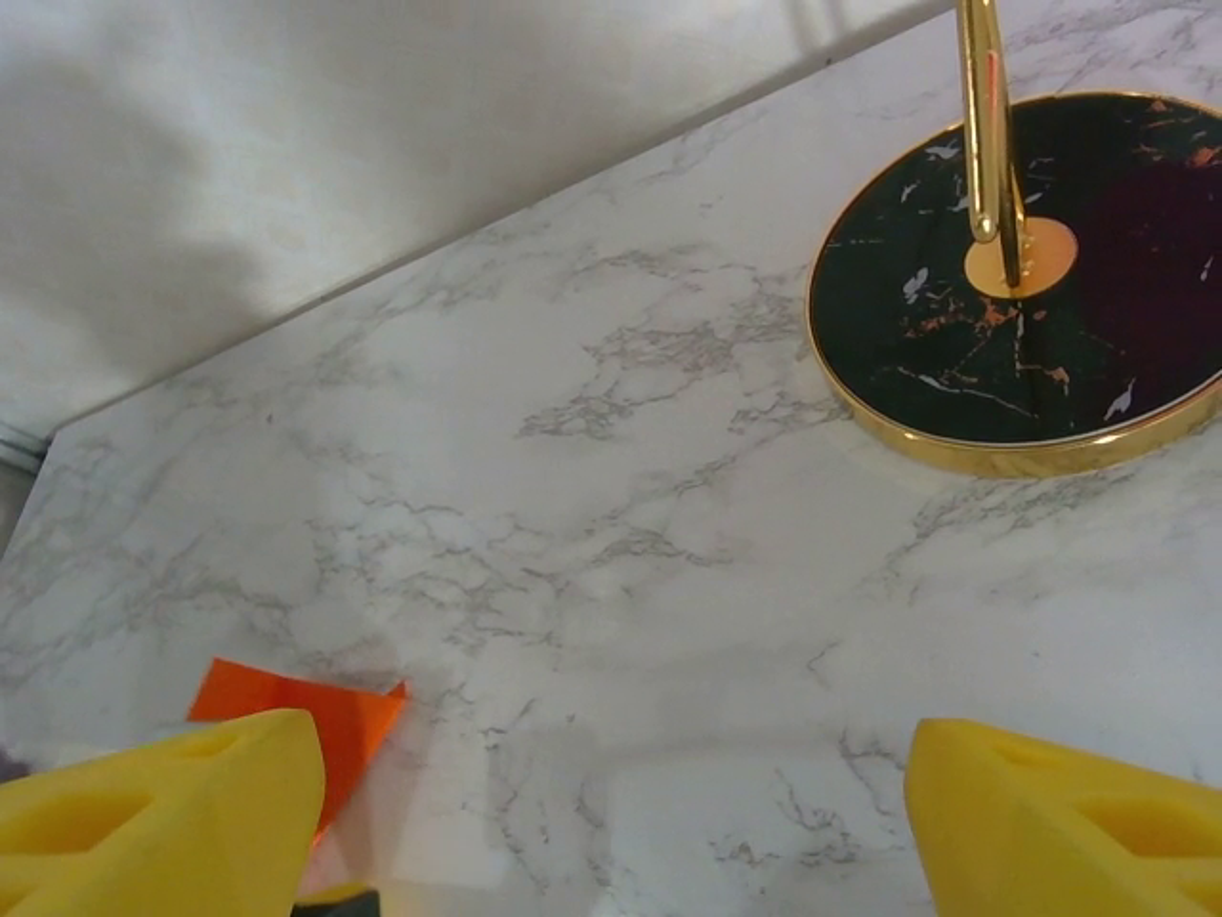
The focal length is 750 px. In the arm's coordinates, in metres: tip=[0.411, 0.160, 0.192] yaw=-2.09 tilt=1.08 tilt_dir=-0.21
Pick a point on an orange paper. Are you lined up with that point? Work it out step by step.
Orange paper: pixel (354, 721)
Where the gripper would land, going straight down: (912, 860)
Error right in the image ≈ -0.237 m
Error up in the image ≈ 0.066 m
Image right, in the arm's axes = (cos(yaw), sin(yaw)) = (cos(-2.09), sin(-2.09)) = (-0.496, -0.868)
Image up, in the arm's axes = (-sin(yaw), cos(yaw)) = (0.868, -0.496)
Move = error right × image right + error up × image up = -0.237 × (-0.496, -0.868) + 0.066 × (0.868, -0.496) = (0.175, 0.173) m
Goal = tip + move = (0.411, 0.160) + (0.175, 0.173) = (0.586, 0.333) m
Length of the move = √(0.175² + 0.173²) = 0.246 m
Lined up (within 0.02 m)? 0.246 ≥ 0.02, so no
